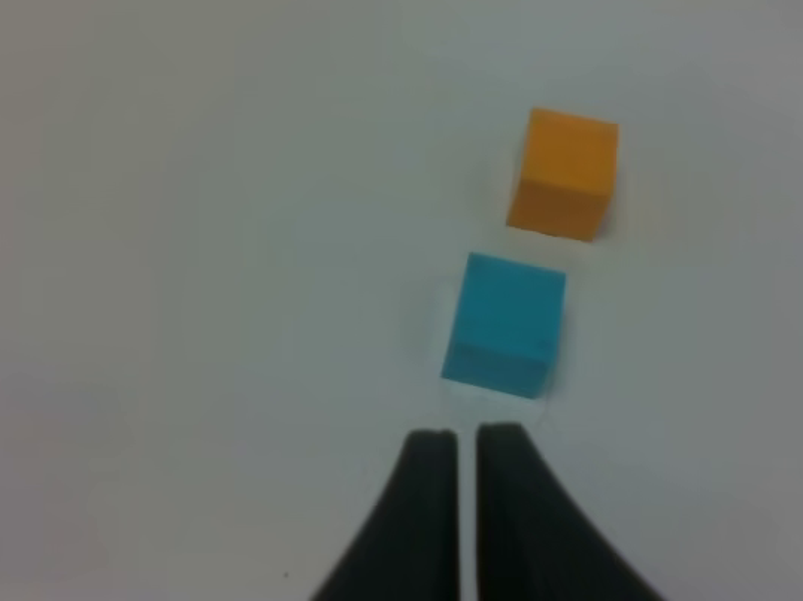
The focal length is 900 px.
Compared with the orange block seen at [569, 161], does the matte light blue cube seen at [503, 346] have more room between it and the photo's top edge? Yes.
Which of the orange block seen at [569, 161] or the matte light blue cube seen at [503, 346] would a wiper moving downward from the image's top border reach sooner? The orange block.
